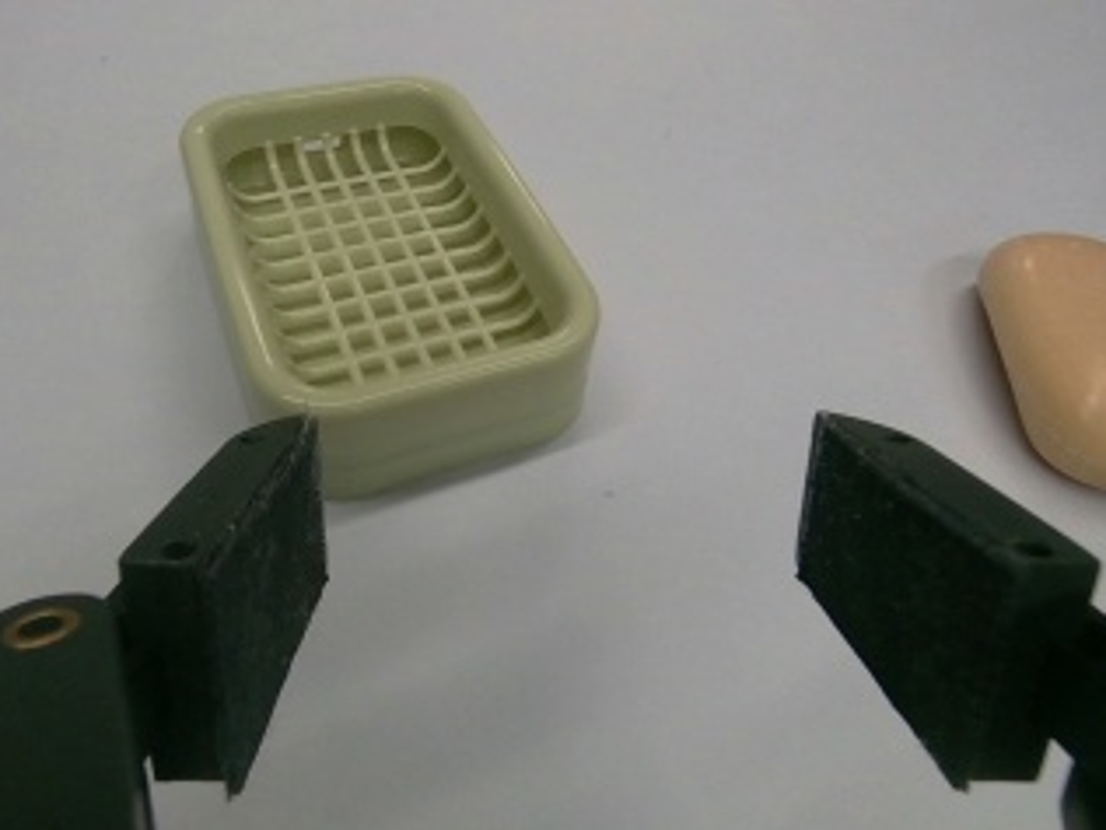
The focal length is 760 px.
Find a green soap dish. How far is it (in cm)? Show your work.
Pixel: (390, 264)
Opposite edges: (225, 317), (552, 226)
Size in pixels = sqrt((552 - 225)^2 + (317 - 226)^2) = 339 px
Real size ≈ 8.6 cm
Depth = focal length * real size / size in pixels = 760 * 8.6 / 339 = 19.3 cm
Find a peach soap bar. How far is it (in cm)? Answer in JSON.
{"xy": [1104, 358], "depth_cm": 19.9}
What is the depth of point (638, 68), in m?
0.313
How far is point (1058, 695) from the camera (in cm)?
6.9
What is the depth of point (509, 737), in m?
0.153
